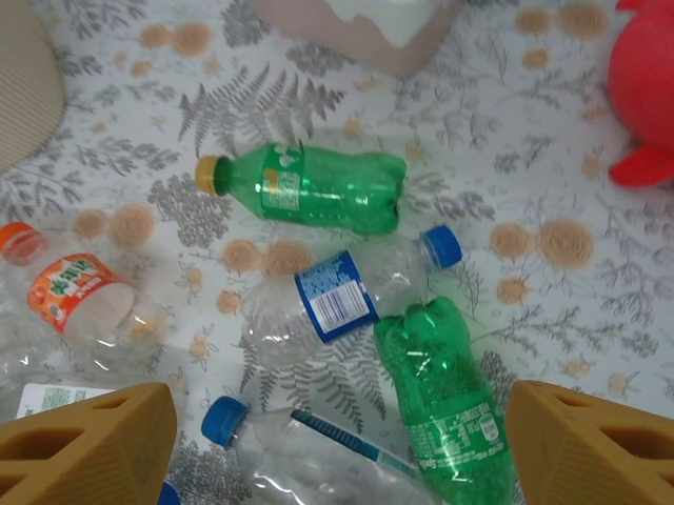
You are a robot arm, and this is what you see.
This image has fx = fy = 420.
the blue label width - 4.2 cm
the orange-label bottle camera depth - 29.2 cm
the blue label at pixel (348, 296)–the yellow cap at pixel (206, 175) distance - 14.7 cm
